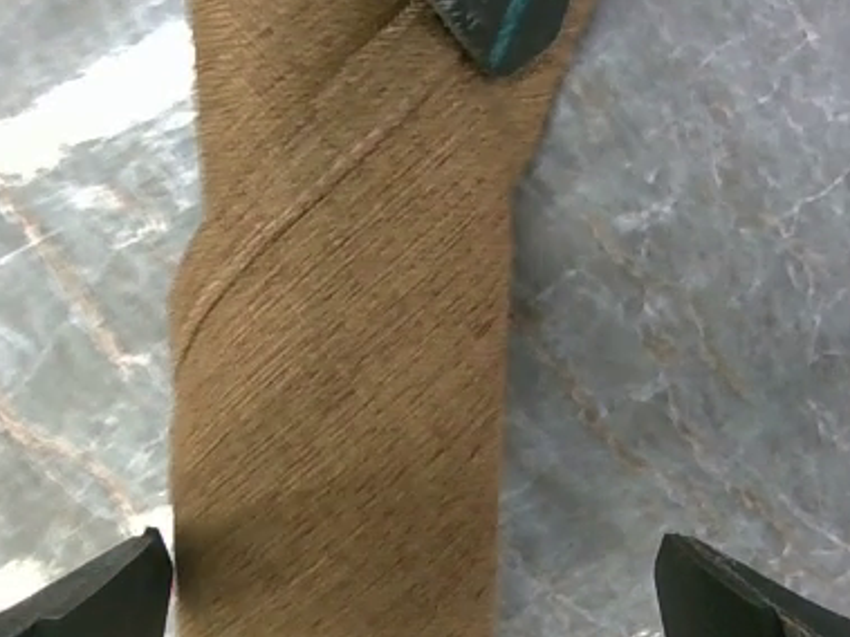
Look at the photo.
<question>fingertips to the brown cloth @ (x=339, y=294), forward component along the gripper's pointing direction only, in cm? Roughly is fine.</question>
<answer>3 centimetres from the fingertips.</answer>
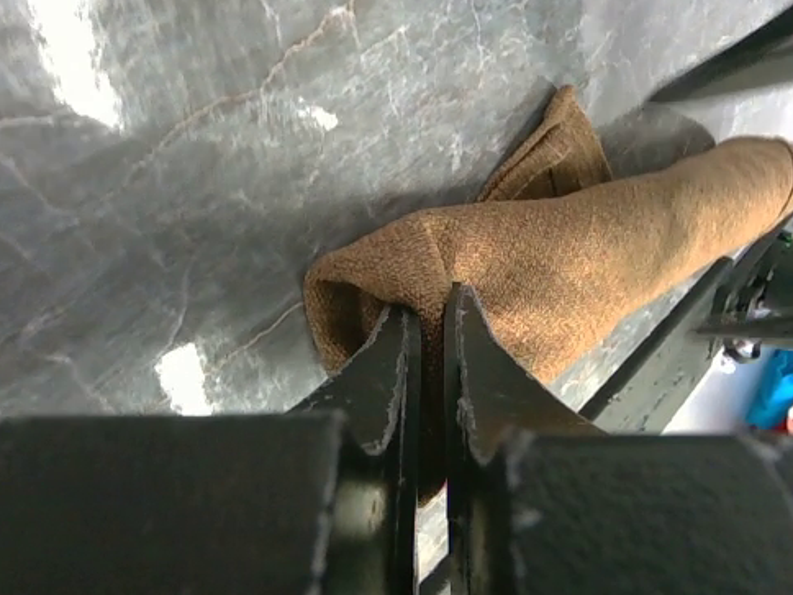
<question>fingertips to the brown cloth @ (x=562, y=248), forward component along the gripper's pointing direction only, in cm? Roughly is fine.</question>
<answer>2 centimetres from the fingertips.</answer>
